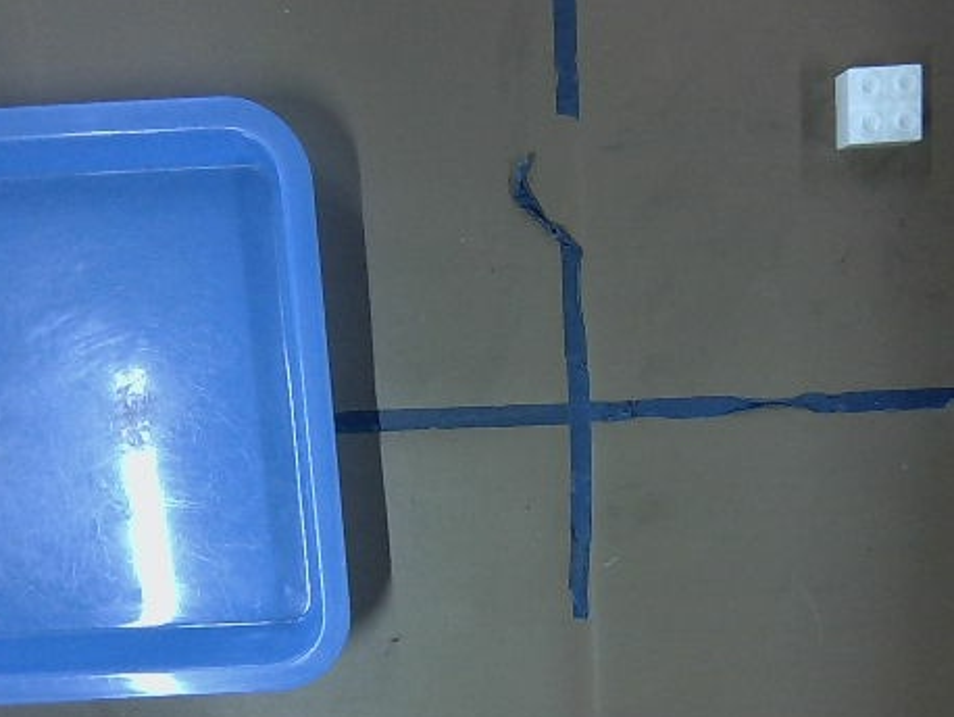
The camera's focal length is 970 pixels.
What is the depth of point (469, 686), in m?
0.48
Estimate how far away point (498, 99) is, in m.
0.43
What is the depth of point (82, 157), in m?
0.43
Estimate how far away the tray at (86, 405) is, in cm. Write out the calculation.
True size ≈ 26.4 cm
Edge pixels: (84, 106), (115, 699)
Size in pixels = √((115 - 84)² + (699 - 106)²) = 594 px
Distance = focal length × true size / size in pixels = 970 × 26.4 / 594 = 43.1 cm
